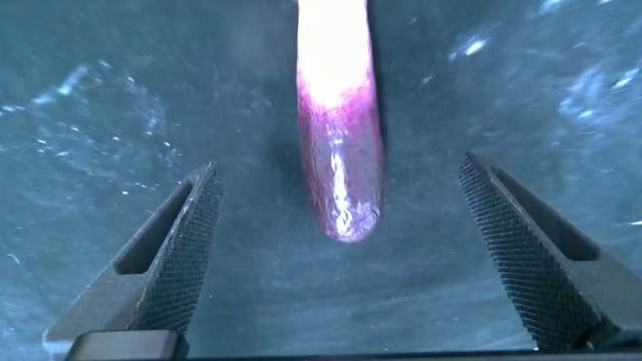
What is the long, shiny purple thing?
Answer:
Looks like an eggplant
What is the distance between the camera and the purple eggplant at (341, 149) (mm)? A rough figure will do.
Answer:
156
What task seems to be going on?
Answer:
The gripper seems to be lining up to pick up an eggplant, or has just let go of it.
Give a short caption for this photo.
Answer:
A gripper's two open jaws on either side of a glossy purple eggplant on a dark, marbled surface.
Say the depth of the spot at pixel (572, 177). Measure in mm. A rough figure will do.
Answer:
229
